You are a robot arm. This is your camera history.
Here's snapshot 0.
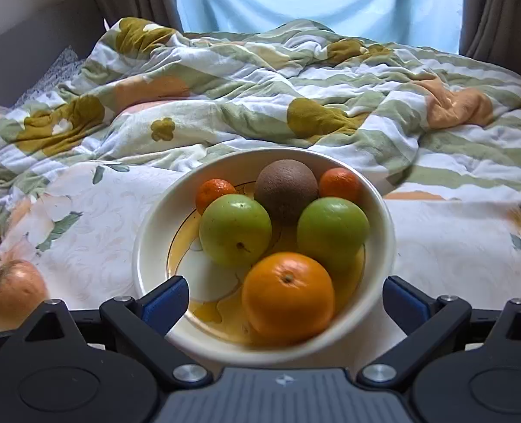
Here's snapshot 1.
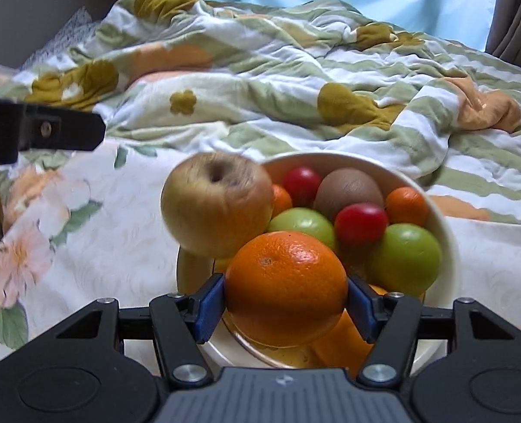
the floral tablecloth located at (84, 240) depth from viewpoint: 11 inches
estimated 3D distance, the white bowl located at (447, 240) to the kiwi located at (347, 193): 3 inches
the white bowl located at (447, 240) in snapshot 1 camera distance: 8 inches
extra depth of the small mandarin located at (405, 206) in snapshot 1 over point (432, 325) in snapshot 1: 5 inches
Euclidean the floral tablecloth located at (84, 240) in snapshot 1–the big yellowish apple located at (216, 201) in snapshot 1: 7 inches
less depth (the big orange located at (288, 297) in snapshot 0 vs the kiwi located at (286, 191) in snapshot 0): the big orange
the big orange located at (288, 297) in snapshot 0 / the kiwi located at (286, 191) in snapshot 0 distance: 4 inches
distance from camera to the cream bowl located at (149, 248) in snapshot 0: 10 inches
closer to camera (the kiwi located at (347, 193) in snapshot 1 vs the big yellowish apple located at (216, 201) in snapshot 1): the big yellowish apple
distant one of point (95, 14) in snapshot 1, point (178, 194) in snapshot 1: point (95, 14) in snapshot 1
